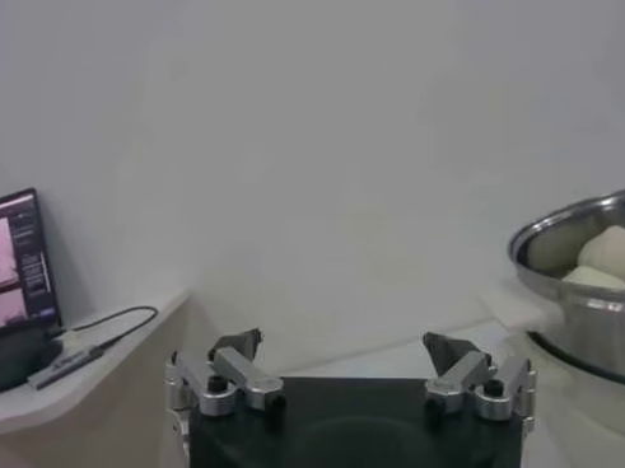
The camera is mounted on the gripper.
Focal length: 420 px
In this image, the depth of the point at column 413, row 32 is roughly 26.0 inches.
Along the camera's viewing axis, the point at column 313, row 331 is 29.9 inches out.
From the point at column 215, row 129 to the point at column 536, row 33 it is 21.1 inches.
The depth of the point at column 536, row 33 is 25.1 inches.
The 3D distance between the point at column 234, row 151 and the point at column 313, row 331 comes to 13.6 inches.
The vector from the point at column 113, row 57 to the point at column 413, row 32 has a length of 19.8 inches.
The point at column 215, row 129 sits 28.5 inches from the camera.
As far as I can tell, the point at column 481, row 113 is 26.3 inches from the camera.
